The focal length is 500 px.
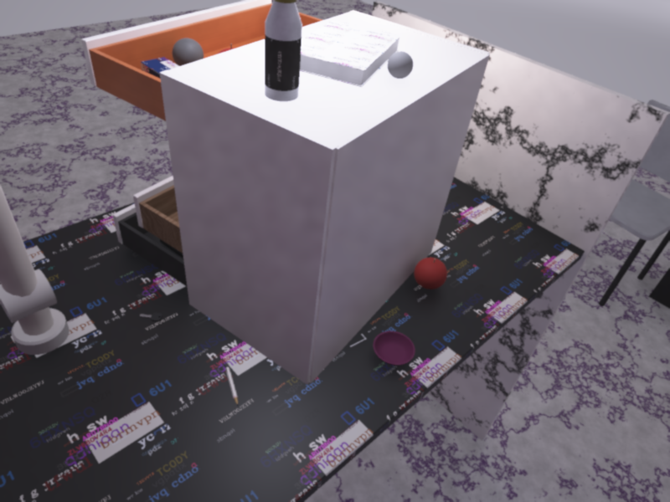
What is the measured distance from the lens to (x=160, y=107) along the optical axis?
791 mm

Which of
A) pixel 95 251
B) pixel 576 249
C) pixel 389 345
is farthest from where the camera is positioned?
pixel 576 249

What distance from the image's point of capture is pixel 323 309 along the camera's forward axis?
0.801m

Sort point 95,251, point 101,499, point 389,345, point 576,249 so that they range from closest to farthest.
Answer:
point 101,499 → point 389,345 → point 95,251 → point 576,249

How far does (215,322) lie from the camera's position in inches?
39.26

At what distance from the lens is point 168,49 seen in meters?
0.946

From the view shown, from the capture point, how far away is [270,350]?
0.926 m

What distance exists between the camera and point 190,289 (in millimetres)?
992

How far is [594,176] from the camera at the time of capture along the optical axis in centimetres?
120.2

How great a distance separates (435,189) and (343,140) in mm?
440

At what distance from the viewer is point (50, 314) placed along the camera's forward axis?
902mm

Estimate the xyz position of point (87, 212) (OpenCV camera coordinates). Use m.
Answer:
(-1.316, -0.203, 2.682)

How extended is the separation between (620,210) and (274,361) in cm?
207.0

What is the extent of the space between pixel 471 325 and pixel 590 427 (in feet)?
4.253

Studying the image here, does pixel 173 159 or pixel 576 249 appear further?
pixel 576 249

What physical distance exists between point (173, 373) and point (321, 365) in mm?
263

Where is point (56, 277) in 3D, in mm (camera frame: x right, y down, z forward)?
(-577, 55, 1046)

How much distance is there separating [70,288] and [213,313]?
0.306m

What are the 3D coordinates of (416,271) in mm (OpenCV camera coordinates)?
(179, 45, 1107)

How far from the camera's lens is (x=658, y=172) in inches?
97.55

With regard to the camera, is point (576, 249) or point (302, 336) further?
point (576, 249)

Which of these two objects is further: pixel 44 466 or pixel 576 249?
pixel 576 249

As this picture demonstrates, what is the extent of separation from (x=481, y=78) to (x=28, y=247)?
3.314 feet
